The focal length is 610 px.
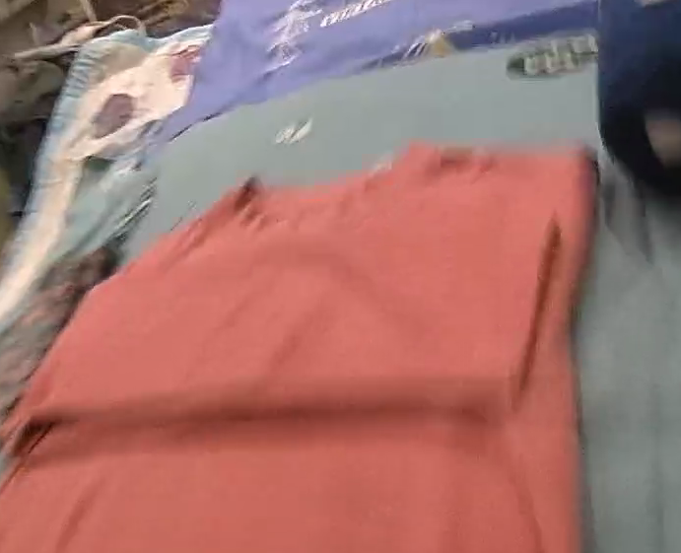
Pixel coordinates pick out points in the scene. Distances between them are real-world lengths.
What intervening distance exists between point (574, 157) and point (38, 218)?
1.095 m

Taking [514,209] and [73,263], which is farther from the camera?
[73,263]

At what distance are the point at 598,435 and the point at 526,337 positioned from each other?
45 millimetres

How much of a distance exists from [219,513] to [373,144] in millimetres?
295

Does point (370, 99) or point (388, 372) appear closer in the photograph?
point (388, 372)

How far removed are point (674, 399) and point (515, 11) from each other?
2.148 feet

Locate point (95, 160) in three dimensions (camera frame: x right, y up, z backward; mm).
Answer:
(-473, 247, -1104)

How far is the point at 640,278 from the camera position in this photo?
238mm

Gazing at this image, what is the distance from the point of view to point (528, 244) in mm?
258

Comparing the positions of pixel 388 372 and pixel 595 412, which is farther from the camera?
pixel 388 372

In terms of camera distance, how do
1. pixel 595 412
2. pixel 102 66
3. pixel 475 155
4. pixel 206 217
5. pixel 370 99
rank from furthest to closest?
pixel 102 66
pixel 370 99
pixel 206 217
pixel 475 155
pixel 595 412

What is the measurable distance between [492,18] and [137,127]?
0.700 metres

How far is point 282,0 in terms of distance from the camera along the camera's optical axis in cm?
110.4

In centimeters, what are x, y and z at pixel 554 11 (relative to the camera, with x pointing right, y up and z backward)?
(23.5, 34.2, -67.1)

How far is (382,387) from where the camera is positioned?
0.234 m

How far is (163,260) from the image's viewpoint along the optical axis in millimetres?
439

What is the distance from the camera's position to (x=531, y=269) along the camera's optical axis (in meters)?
0.245

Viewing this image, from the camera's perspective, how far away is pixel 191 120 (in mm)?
1009

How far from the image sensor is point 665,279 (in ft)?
0.762

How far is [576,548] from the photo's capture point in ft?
0.503

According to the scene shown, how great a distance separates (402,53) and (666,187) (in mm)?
537

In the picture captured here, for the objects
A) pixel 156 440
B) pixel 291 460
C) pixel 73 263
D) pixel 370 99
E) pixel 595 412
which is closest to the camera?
pixel 595 412

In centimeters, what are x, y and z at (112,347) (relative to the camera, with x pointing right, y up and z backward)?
(-14.8, -3.8, -37.6)
